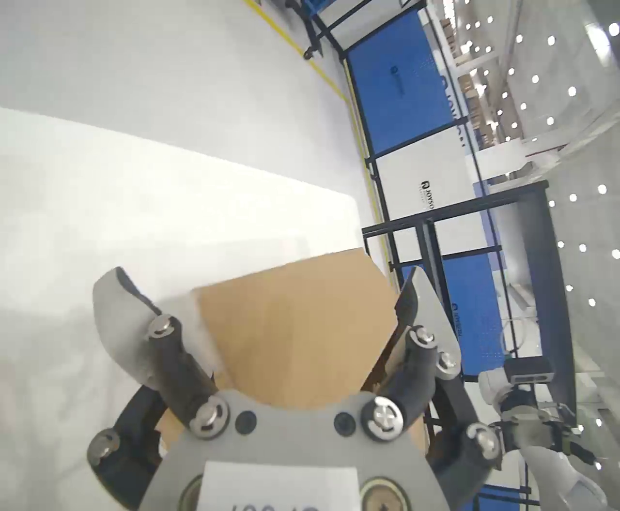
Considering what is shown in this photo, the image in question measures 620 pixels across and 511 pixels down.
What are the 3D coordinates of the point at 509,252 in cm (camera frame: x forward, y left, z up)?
(240.2, -231.4, 7.5)

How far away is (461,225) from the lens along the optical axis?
8.132 ft

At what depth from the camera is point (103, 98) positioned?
2.492 ft

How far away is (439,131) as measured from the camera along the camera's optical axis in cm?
249.2

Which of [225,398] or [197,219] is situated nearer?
[225,398]

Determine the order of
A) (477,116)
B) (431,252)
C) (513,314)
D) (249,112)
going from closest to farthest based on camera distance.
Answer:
(431,252) < (249,112) < (513,314) < (477,116)

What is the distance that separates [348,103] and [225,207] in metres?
3.278

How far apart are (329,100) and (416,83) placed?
110.8 cm

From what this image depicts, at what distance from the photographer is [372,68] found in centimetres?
279.4

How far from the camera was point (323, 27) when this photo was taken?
2.486m

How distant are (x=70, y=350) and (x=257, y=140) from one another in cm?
145.6

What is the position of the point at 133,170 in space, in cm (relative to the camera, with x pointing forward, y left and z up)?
(22.2, 16.1, 8.8)

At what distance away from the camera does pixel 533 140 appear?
274.0 cm

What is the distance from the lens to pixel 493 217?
2334 millimetres

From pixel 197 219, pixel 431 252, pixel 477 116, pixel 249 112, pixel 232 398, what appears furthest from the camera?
pixel 477 116

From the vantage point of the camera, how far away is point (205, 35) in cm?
118.4

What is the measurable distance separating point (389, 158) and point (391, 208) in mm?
614

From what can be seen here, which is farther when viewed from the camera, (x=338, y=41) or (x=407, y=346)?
(x=338, y=41)

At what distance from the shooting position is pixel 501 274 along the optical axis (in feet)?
7.729

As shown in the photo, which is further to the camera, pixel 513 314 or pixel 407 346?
pixel 513 314

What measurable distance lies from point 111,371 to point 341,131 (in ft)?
9.205

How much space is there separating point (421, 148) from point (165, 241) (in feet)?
10.263

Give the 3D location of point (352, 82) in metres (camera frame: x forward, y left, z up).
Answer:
(2.953, -0.735, 2.336)
